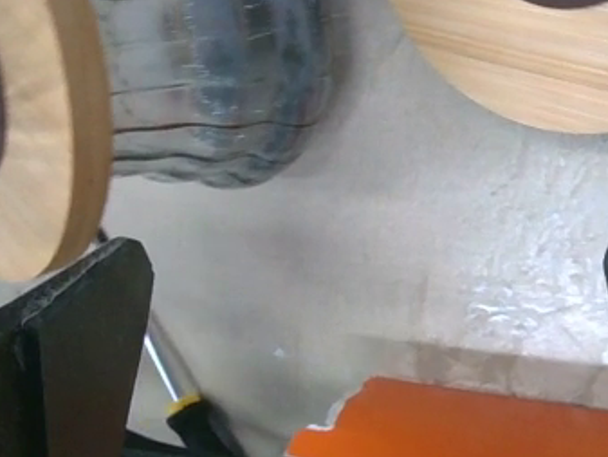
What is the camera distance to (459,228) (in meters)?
0.25

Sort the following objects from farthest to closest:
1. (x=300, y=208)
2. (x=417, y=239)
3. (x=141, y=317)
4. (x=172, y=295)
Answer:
(x=172, y=295)
(x=300, y=208)
(x=417, y=239)
(x=141, y=317)

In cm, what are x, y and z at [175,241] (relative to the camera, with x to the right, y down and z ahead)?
(-5.6, 0.6, 35.7)

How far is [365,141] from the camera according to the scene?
26.5cm

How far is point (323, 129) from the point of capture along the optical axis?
0.911ft

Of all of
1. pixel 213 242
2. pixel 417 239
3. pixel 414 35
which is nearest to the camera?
pixel 414 35

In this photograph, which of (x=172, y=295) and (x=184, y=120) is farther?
(x=172, y=295)

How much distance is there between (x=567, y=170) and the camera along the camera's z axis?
0.708 ft

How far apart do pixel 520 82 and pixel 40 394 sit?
0.14 metres

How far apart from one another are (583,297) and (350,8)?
118 millimetres

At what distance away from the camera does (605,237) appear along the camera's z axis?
0.21m

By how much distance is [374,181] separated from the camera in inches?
10.51

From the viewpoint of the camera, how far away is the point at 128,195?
373mm

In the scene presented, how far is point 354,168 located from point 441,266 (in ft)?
0.15

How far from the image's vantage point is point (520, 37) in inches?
7.41

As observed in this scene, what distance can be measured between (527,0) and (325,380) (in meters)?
0.17

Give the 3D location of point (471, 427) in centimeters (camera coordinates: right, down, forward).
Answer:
(5.2, 6.1, 23.8)

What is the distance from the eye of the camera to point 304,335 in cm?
31.2

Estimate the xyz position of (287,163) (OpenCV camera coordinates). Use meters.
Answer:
(-0.005, -0.022, 0.272)

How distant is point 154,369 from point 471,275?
200 millimetres

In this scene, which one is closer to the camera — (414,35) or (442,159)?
(414,35)

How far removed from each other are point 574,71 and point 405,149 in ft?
0.27

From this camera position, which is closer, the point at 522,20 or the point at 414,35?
the point at 522,20
